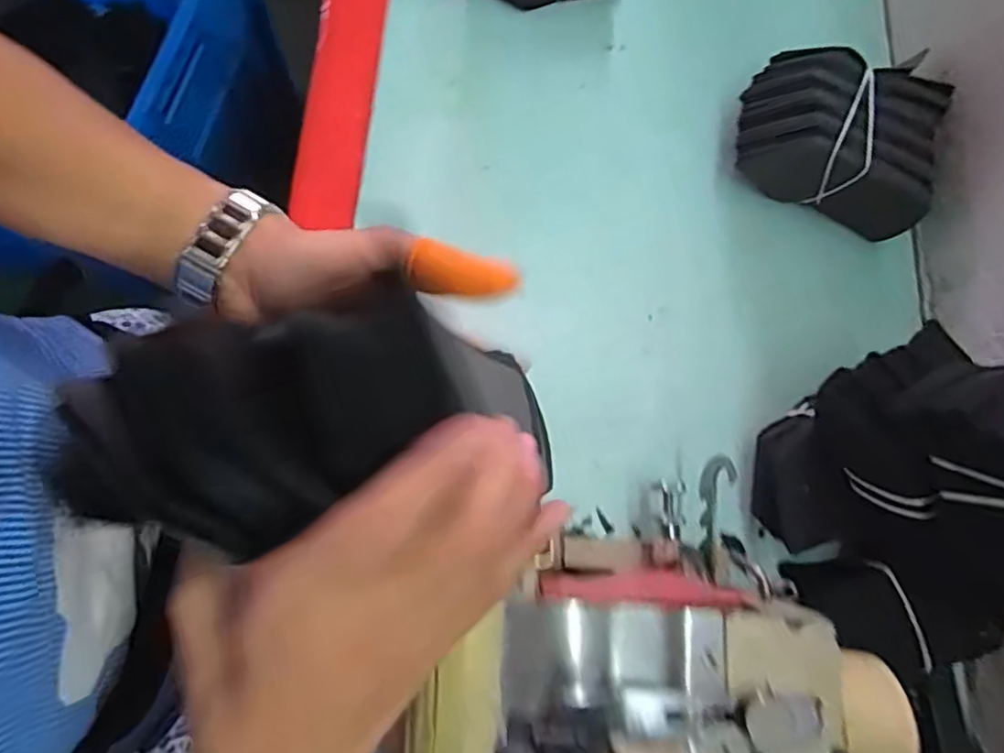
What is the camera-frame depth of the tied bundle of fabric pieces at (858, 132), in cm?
54.3
